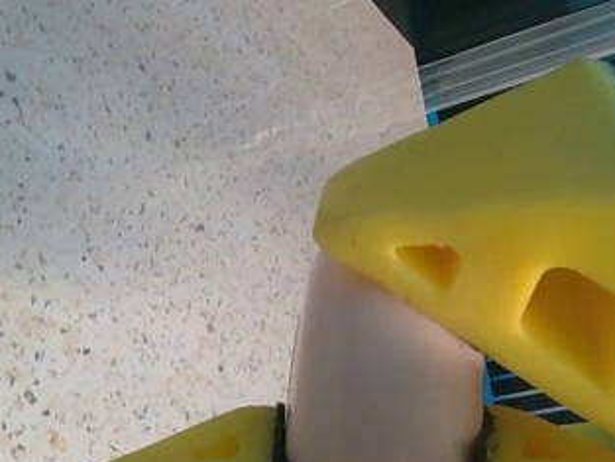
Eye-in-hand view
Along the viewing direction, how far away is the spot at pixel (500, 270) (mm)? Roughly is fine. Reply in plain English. Estimated at 70 mm.
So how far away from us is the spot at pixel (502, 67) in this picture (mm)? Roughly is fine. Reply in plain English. Roughly 764 mm from the viewpoint.
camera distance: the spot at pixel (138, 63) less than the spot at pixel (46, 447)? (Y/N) N
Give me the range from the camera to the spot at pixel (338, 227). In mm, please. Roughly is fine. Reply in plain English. I'd estimate 78 mm.
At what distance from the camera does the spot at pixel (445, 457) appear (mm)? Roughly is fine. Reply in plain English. It's 75 mm away.
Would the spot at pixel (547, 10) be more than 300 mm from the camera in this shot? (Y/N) Y
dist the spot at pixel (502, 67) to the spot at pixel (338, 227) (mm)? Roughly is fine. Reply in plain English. I'd say 733 mm.
